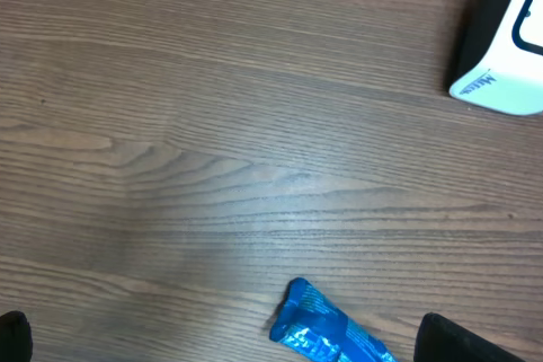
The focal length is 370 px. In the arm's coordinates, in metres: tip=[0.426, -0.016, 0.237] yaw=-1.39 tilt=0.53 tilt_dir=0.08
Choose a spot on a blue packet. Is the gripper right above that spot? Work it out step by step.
Blue packet: at (313, 327)
Going straight down, the gripper lands at: (201, 260)
Offset right in the picture ≈ 0.096 m
Offset up in the picture ≈ -0.055 m
Picture right, in the arm's axes = (cos(yaw), sin(yaw)) = (cos(-1.39), sin(-1.39)) = (0.180, -0.984)
Picture up, in the arm's axes = (-sin(yaw), cos(yaw)) = (0.984, 0.180)
Move = offset right * picture right + offset up * picture up = 0.096 * (0.180, -0.984) + (-0.055) * (0.984, 0.180) = (-0.037, -0.104) m
New position = tip + move = (0.426, -0.016) + (-0.037, -0.104) = (0.389, -0.120) m
Distance to move = sqrt((-0.037)^2 + (-0.104)^2) = 0.110 m
Lined up (within 0.02 m)? 0.110 >= 0.02, so no
